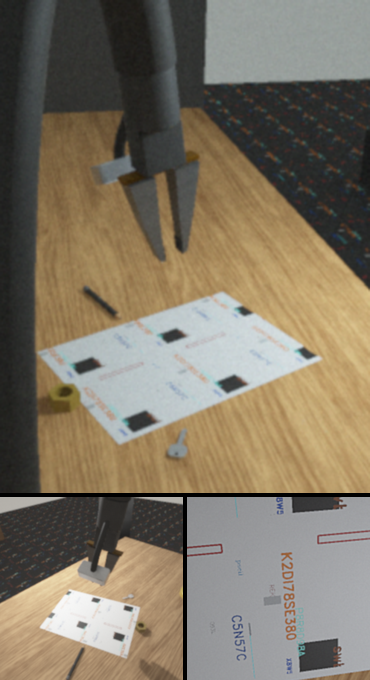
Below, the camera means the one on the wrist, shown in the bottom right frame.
Is the spot at pixel 224,570 out past 12 in from the camera? (yes/no) -> no
From where this photo was taken, how far away is the spot at pixel 344,668? In inches, please. Number only. -> 10.8
Report the depth value at the spot at pixel 234,535. In inches, please. Number only. -> 8.9
Does the spot at pixel 324,543 fall at a range of less than 20 in from the camera? (yes/no) -> yes
So how far is the spot at pixel 344,668 from the spot at pixel 324,543? In inches, please. Number only. -> 4.3
how far is it the spot at pixel 224,570 to the spot at pixel 234,535
In inches, please. Number only. -> 1.0
